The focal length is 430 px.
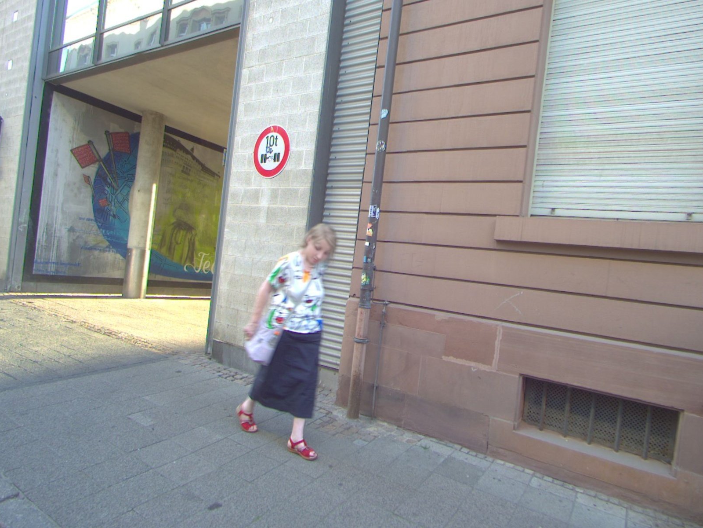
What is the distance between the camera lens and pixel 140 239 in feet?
33.8

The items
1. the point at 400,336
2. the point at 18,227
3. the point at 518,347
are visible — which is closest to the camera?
the point at 518,347

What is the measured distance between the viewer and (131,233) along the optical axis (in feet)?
33.8

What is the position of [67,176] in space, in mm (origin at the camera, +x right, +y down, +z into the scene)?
(-6088, -1794, 9692)

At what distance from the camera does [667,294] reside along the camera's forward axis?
281 cm

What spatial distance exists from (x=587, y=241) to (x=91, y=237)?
34.1ft

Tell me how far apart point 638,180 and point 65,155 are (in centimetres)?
1059

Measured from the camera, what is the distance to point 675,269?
2788mm

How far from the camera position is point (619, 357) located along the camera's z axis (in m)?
2.89

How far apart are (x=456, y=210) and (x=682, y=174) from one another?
163 cm

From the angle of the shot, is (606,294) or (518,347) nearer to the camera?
(606,294)

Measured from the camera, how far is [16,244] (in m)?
9.04

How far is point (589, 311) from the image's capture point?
10.0 feet

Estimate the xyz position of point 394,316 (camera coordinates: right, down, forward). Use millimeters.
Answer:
(397, 457, 3892)

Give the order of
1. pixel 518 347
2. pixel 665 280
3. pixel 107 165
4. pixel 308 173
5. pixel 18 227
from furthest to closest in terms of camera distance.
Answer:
pixel 107 165 > pixel 18 227 > pixel 308 173 > pixel 518 347 > pixel 665 280

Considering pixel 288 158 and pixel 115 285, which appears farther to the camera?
pixel 115 285

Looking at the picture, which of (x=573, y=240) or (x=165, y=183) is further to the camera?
(x=165, y=183)

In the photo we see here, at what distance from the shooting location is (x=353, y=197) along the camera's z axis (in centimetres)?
462

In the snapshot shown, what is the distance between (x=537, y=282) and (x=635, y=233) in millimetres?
730

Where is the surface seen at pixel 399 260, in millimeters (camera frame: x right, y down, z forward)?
(448, -29, 3970)

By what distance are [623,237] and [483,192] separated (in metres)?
1.10

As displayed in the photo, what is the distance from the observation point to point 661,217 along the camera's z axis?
121 inches

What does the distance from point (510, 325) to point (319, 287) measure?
1.54 meters
